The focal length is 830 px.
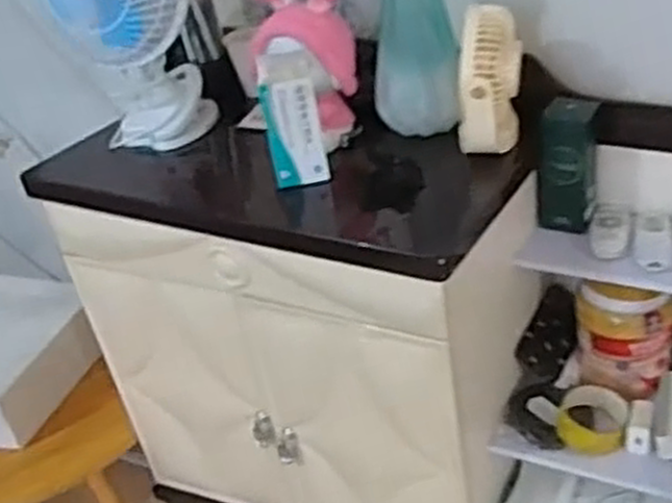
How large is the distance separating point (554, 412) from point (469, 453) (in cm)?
13.0

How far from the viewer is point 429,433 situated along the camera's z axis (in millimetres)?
1034

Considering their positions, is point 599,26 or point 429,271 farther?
point 599,26

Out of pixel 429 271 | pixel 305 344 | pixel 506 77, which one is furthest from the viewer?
pixel 305 344

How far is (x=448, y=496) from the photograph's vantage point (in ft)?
3.50

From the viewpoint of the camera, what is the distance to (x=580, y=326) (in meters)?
1.10

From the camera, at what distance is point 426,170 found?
43.53 inches

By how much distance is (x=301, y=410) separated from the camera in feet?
3.71

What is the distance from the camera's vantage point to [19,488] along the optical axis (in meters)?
1.33

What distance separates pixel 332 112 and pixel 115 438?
668 millimetres

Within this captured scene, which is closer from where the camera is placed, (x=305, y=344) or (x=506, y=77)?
(x=506, y=77)

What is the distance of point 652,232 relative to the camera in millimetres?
995

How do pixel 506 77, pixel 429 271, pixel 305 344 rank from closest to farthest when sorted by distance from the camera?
pixel 429 271
pixel 506 77
pixel 305 344

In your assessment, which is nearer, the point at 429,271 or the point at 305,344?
the point at 429,271

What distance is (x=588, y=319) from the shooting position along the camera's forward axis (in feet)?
3.46

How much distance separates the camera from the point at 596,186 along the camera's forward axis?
42.14 inches

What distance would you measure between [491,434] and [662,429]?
0.722 feet

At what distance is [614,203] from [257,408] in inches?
22.08

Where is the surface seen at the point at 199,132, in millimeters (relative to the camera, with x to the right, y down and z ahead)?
(-179, -160, 1182)

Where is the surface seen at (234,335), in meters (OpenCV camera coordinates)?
(-0.126, 0.111, 1.113)

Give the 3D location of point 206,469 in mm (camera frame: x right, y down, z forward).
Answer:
(-187, 327, 1278)

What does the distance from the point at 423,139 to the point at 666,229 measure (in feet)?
1.09

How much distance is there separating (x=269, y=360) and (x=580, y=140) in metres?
0.49
